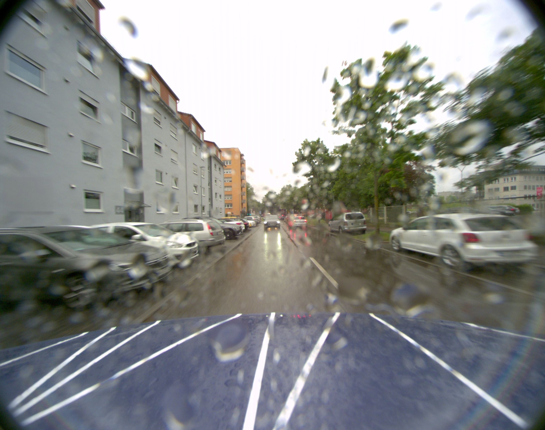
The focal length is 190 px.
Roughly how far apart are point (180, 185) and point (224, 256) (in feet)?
55.1

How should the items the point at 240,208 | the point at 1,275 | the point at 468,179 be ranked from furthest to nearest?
the point at 240,208 > the point at 468,179 > the point at 1,275

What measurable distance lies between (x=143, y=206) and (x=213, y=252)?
938 centimetres

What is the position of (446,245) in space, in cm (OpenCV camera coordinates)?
(470, 78, 518)

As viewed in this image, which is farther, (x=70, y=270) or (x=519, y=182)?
(x=519, y=182)

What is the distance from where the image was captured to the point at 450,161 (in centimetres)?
963

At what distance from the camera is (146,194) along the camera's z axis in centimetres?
1595

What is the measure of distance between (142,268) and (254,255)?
4735 millimetres

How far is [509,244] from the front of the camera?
4.47 metres

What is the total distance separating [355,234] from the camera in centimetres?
1429

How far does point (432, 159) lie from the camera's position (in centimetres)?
812

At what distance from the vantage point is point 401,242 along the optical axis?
718cm

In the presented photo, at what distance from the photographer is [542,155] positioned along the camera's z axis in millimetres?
8254

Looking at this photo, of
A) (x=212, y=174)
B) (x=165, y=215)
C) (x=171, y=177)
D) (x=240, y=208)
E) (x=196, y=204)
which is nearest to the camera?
(x=165, y=215)

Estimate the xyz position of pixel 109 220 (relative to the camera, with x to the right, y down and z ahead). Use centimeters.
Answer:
(-1051, 23, 1228)

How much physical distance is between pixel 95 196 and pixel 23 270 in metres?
10.9

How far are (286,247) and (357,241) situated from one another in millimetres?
4262

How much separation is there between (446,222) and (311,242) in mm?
6328

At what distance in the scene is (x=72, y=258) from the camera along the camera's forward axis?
3.47 meters

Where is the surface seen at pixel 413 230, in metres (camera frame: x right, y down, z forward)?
(4.79, 0.45, 6.56)

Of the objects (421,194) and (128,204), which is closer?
(128,204)

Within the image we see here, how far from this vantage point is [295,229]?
23052mm
